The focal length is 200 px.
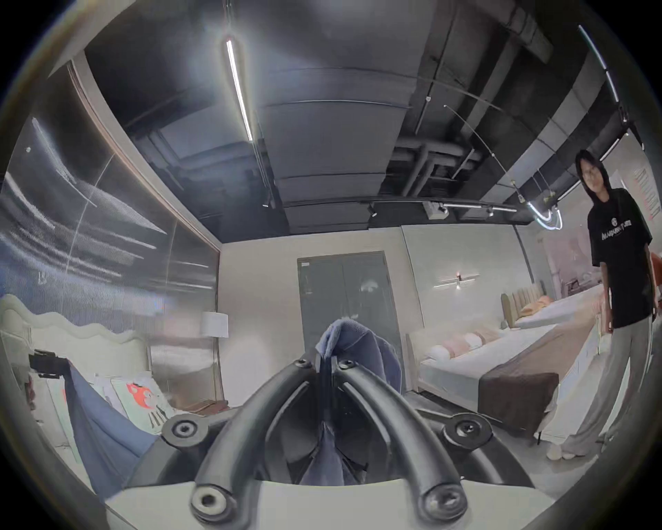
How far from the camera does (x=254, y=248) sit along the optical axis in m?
3.152

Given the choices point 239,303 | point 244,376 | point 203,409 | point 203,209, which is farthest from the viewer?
point 203,209

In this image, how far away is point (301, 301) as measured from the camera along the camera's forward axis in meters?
2.895

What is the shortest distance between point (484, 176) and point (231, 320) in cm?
500.6

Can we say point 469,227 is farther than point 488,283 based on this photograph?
Yes

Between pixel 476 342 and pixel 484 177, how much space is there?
286.4 centimetres

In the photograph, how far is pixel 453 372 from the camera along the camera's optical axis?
1588 millimetres

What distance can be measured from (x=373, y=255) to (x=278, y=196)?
177.0 centimetres

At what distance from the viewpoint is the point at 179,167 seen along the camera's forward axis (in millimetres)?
2187

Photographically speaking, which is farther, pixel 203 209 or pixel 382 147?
pixel 203 209

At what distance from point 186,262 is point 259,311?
4.244ft

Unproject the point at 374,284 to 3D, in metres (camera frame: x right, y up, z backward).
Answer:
(0.682, -0.286, -3.037)

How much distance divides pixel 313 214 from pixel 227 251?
167.3cm

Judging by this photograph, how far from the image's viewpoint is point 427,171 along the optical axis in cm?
288.7

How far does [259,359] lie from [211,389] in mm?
854

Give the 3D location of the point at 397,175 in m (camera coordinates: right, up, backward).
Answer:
(1.268, 1.732, -3.363)

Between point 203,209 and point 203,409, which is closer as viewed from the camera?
point 203,409

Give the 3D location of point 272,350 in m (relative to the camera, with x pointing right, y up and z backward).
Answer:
(-0.855, -1.226, -2.617)

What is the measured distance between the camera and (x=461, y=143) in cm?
252.3

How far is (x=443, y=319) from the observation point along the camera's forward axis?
2.849m

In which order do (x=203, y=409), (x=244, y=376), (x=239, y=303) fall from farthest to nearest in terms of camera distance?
(x=239, y=303) → (x=244, y=376) → (x=203, y=409)

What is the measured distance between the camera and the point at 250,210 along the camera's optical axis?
340.6cm

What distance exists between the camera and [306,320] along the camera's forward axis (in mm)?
2804
